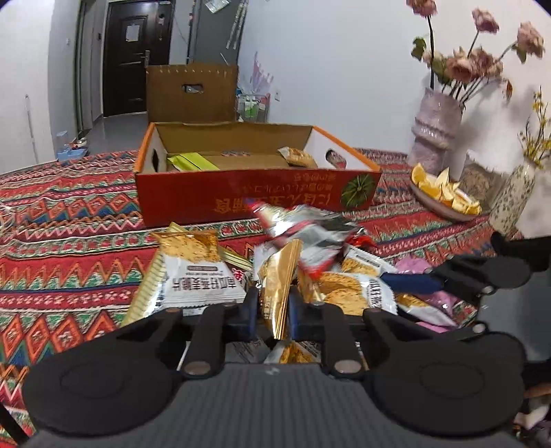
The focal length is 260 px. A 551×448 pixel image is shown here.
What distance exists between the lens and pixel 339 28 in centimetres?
95.5

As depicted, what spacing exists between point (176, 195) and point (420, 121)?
2.082 ft

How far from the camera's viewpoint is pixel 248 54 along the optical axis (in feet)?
6.869

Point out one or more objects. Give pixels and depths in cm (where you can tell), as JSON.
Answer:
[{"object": "small speckled vase", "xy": [509, 196]}, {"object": "gold cracker packet", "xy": [280, 283], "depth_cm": 13.6}, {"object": "open red cardboard box", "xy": [255, 196]}, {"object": "pink packet", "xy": [427, 299]}, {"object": "green packet", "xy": [190, 162], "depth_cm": 37.2}, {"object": "flower vase", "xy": [435, 127], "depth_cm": 52.5}]

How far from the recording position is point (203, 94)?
92.2cm

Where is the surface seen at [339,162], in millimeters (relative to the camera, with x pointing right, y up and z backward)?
(114, 116, -428)

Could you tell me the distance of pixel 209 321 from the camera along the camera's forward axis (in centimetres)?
8.4

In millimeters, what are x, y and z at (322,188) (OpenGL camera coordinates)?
(62, 52, -318)

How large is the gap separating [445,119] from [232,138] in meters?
0.524

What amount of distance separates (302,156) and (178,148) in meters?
0.228

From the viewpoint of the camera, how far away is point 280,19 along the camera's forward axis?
4.692 feet

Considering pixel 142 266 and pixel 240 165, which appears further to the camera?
pixel 240 165

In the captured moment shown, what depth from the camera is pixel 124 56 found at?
292.6 centimetres

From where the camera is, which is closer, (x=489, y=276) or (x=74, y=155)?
(x=489, y=276)

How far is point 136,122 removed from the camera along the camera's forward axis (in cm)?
311.1

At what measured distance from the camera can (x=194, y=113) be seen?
94.3cm

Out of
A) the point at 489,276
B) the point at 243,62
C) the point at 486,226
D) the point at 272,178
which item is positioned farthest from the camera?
the point at 243,62

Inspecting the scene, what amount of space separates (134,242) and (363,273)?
0.233 metres
